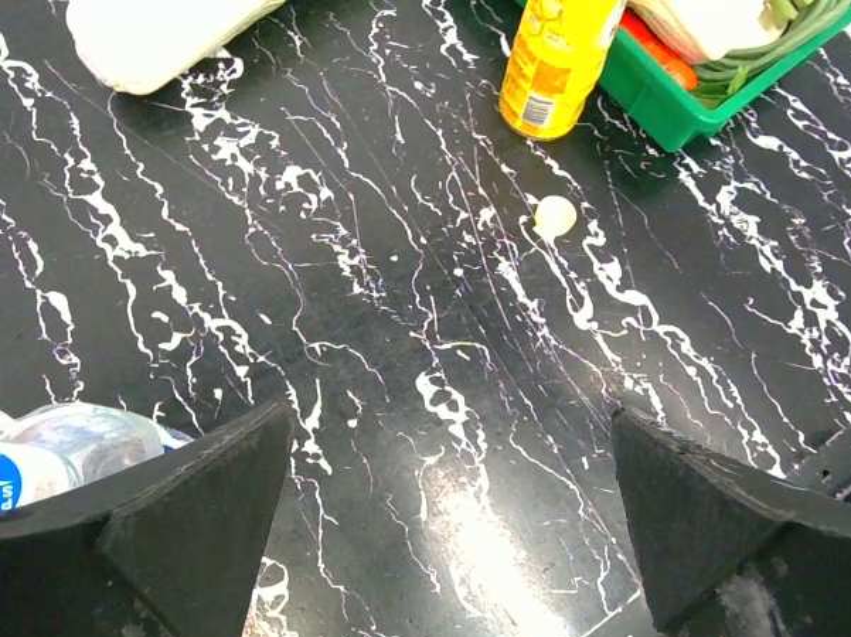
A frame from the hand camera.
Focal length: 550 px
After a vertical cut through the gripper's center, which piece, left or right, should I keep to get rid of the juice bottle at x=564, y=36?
left
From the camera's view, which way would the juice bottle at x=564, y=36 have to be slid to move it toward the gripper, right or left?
left
